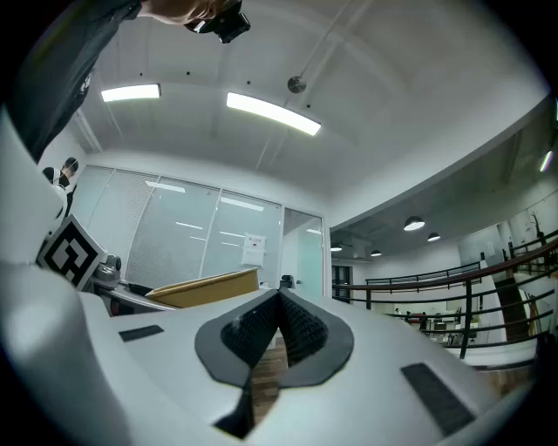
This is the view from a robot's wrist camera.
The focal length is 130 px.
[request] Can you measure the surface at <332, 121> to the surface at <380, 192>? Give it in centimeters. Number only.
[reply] 148.8
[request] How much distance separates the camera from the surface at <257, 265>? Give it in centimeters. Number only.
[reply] 185.4
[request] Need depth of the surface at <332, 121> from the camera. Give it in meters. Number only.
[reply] 1.913
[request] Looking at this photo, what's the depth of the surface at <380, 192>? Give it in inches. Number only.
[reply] 65.7
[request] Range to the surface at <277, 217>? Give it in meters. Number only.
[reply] 2.249
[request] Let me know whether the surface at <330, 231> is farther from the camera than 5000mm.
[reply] No.
